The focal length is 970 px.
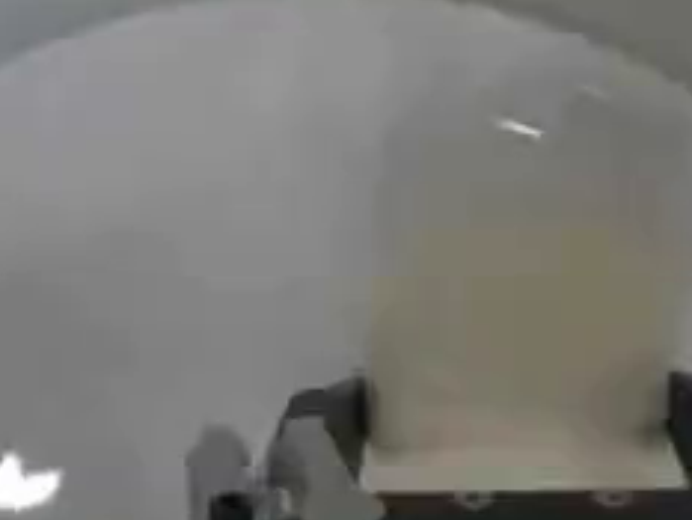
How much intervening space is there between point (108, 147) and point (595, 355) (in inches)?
4.39

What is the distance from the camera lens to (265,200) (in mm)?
222

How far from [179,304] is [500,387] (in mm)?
75

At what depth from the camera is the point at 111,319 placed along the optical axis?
0.22 m

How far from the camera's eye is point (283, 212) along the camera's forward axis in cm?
22.3

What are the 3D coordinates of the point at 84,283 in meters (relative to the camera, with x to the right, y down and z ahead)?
(-0.056, 0.005, 0.222)

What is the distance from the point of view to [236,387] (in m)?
0.23

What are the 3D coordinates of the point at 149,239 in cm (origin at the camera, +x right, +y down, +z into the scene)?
(-4.2, -0.5, 22.1)

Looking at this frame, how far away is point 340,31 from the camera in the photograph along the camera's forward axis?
0.21 meters

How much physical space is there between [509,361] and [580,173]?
0.163 ft

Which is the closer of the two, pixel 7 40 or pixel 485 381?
pixel 485 381

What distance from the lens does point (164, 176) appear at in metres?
0.22

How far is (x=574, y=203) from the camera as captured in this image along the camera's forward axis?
222 millimetres

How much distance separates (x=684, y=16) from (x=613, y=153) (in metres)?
0.05

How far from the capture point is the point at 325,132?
0.711 feet

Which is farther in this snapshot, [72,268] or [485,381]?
[72,268]

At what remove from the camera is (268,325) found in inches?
8.99

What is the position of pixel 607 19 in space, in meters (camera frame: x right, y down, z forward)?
(0.066, -0.060, 0.234)

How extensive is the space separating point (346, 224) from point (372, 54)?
4.0 cm

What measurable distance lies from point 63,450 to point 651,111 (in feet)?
0.50
